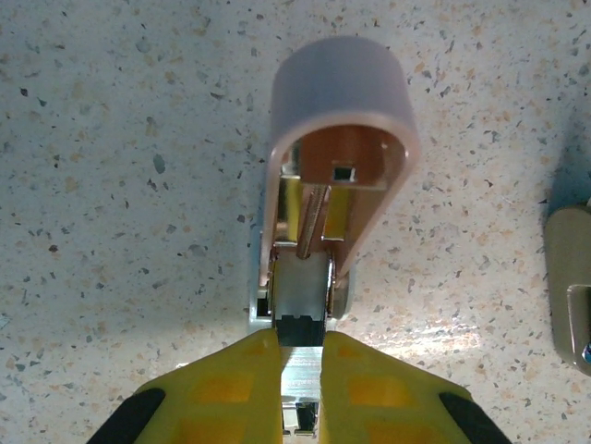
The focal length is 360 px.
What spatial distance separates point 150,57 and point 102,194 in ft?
0.140

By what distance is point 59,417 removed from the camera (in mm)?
116

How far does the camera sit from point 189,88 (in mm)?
106

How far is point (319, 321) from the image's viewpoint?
9.6 centimetres

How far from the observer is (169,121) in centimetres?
10.6

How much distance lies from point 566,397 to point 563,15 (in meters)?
0.135

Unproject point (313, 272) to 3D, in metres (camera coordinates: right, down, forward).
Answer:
(0.005, 0.013, 0.093)

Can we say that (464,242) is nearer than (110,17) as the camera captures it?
No

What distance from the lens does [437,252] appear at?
12.1 centimetres

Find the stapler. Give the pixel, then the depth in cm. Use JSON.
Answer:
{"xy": [342, 103], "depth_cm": 4.8}

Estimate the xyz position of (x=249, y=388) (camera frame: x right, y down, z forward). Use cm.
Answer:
(-0.9, 3.2, 7.0)

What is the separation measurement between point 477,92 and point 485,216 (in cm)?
4.1

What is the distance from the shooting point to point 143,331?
0.377 feet

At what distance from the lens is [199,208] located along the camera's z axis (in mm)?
111

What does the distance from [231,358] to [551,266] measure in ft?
0.371

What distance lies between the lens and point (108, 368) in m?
0.115
